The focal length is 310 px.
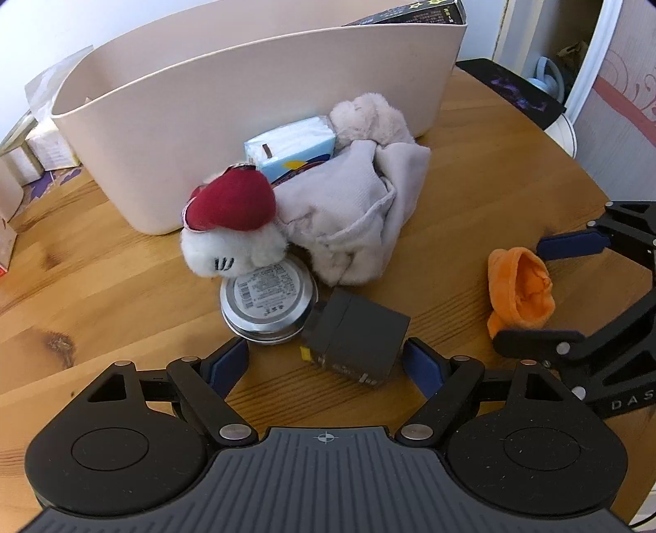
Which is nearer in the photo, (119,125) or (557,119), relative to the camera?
(119,125)

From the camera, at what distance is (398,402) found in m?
0.145

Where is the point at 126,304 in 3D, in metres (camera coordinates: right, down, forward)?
(-0.136, 0.024, 0.173)

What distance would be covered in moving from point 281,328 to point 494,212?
188 millimetres

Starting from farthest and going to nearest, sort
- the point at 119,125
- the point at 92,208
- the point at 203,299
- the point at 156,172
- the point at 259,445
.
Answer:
the point at 92,208
the point at 203,299
the point at 156,172
the point at 119,125
the point at 259,445

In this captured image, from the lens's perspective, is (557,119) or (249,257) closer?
(249,257)

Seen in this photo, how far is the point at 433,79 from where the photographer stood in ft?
0.552

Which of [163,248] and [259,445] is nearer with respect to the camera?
[259,445]

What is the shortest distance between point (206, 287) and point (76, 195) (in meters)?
0.216

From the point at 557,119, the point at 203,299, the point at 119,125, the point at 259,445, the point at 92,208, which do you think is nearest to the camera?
the point at 259,445

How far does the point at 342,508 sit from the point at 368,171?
13.7 cm

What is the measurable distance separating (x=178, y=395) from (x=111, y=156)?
118mm

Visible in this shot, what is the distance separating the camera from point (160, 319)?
0.551 feet

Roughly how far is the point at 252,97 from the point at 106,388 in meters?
0.140

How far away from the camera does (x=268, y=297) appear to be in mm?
151

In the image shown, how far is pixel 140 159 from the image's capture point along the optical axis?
0.128 meters

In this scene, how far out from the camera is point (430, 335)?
165mm

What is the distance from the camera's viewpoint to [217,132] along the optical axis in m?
0.140

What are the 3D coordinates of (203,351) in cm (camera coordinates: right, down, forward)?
(-7.1, 4.7, 15.8)

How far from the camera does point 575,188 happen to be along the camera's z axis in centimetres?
23.8

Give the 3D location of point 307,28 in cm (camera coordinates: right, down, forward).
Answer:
(-2.3, -26.8, 26.6)

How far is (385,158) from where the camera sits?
5.83 inches
